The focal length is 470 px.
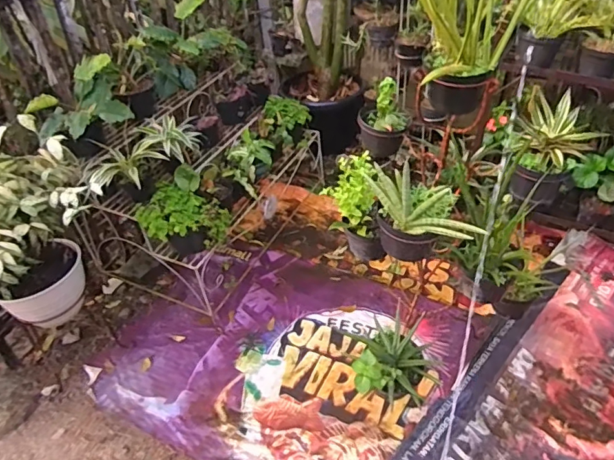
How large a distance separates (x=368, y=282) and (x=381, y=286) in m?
0.071

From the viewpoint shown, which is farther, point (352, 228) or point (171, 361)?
point (171, 361)

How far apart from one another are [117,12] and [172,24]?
329mm

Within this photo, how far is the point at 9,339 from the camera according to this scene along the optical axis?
6.094 feet

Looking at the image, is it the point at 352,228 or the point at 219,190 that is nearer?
the point at 352,228

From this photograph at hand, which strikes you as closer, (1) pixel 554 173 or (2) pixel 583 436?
(1) pixel 554 173

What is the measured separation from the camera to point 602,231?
2.033 meters

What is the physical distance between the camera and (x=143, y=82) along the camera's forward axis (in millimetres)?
1908

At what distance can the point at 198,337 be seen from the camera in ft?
6.402

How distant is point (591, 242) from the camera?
2.082 metres

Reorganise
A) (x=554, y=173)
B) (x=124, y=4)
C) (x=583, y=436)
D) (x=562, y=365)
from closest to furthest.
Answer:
(x=554, y=173) < (x=583, y=436) < (x=562, y=365) < (x=124, y=4)

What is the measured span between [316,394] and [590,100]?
6.094 feet

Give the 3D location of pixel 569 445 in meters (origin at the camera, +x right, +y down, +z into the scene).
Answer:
(0.855, 0.700, 1.558)

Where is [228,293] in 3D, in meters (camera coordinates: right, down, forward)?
(-0.320, 0.260, 1.959)

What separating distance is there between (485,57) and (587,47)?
2.688 feet

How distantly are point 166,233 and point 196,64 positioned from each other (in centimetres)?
88.2

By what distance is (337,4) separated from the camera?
240.5 cm

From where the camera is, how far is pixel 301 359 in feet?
6.058

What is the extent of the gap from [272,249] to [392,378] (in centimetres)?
114.2

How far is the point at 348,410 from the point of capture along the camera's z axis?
66.50 inches

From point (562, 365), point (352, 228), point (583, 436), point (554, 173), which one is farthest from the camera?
point (562, 365)

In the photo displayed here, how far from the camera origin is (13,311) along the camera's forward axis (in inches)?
58.64

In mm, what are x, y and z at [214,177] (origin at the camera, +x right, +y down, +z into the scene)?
(-360, -207, 1825)
